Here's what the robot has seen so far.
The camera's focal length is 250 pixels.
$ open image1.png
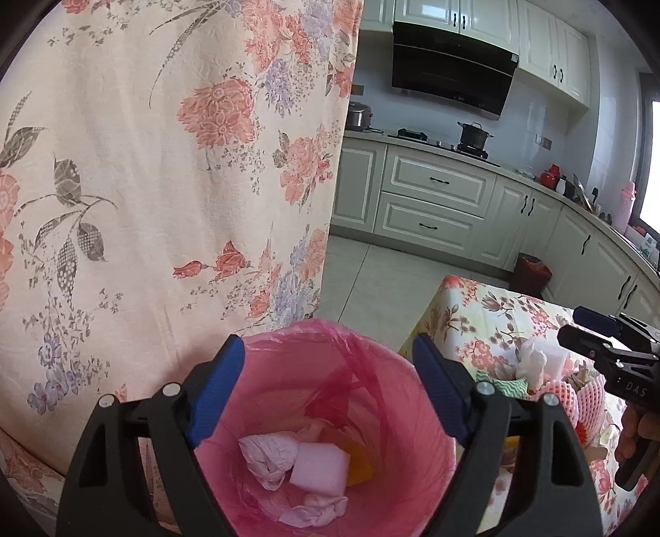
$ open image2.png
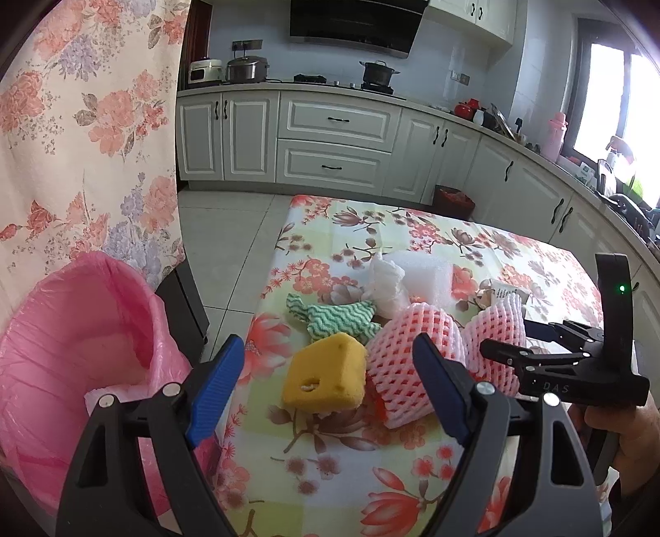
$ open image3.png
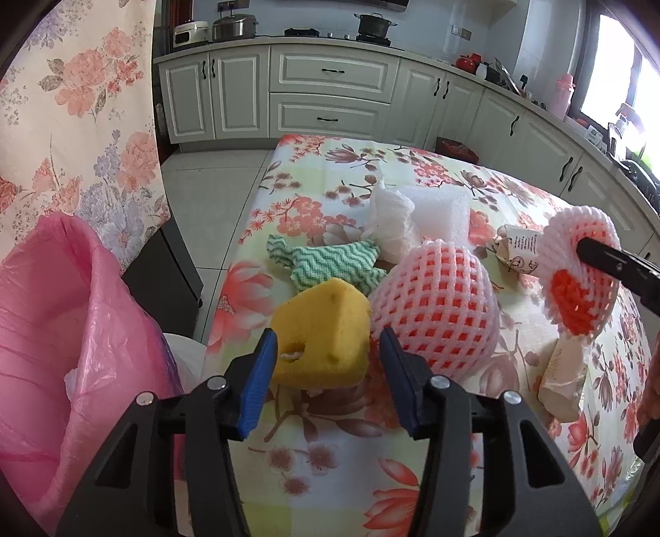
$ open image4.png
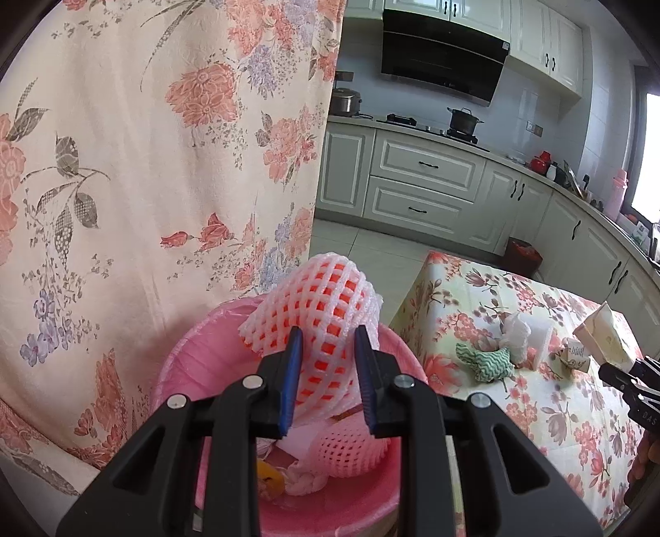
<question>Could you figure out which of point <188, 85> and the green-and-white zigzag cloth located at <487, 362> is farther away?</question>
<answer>green-and-white zigzag cloth located at <487, 362></answer>
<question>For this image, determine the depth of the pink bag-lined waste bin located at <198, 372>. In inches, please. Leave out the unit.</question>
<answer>8.7</answer>
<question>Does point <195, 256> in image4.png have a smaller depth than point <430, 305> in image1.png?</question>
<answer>Yep</answer>
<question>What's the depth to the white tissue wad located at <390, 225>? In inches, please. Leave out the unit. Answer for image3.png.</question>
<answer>7.3</answer>
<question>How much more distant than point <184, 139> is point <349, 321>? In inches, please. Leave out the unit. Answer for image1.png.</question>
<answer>41.1</answer>
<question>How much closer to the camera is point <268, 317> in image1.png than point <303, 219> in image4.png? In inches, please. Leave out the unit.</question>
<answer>7.2</answer>
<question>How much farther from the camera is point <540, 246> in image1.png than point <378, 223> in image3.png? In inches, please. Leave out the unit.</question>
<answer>45.7</answer>
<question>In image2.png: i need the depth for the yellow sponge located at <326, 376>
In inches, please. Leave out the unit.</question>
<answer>6.3</answer>
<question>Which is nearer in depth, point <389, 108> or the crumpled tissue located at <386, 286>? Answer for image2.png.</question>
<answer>crumpled tissue located at <386, 286></answer>
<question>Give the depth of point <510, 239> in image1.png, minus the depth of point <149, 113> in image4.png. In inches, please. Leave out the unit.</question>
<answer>50.8</answer>
